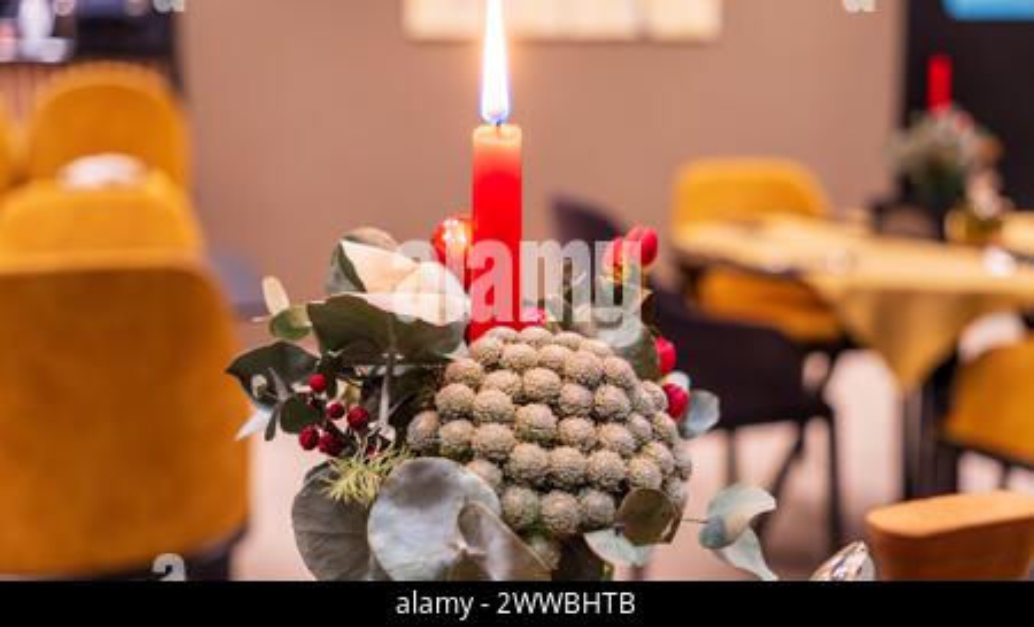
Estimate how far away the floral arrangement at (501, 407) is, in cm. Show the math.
Edge pixels: (250, 403), (718, 403)
True span ≈ 21.4 cm
Apparent span = 718 − 250 = 468 px
Focal length ≈ 1450 px
Distance = focal length × true span ÷ apparent span = 1450 × 21.4 ÷ 468 = 66.3 cm
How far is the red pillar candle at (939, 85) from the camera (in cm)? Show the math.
Edge pixels: (939, 52), (939, 110)
True span ≈ 14.1 cm
Apparent span = 110 − 52 = 58 px
Distance = focal length × true span ÷ apparent span = 1450 × 14.1 ÷ 58 = 352.5 cm
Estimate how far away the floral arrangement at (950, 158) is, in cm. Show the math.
Edge pixels: (901, 199), (979, 123)
True span ≈ 26.6 cm
Apparent span = √((979 − 901)² + (199 − 123)²) = 109 px
Distance = focal length × true span ÷ apparent span = 1450 × 26.6 ÷ 109 = 353.9 cm
